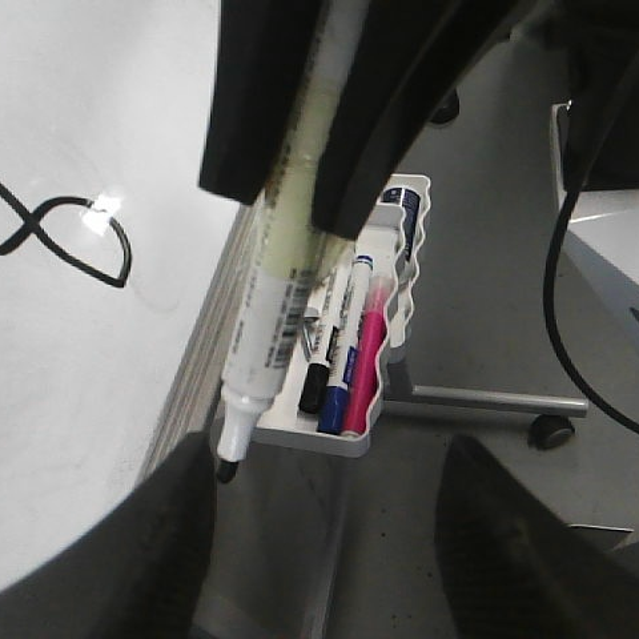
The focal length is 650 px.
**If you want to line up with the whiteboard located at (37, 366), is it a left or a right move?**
Left.

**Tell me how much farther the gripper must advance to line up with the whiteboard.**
About 114 mm.

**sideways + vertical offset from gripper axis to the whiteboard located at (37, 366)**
100 mm left / 34 mm down.

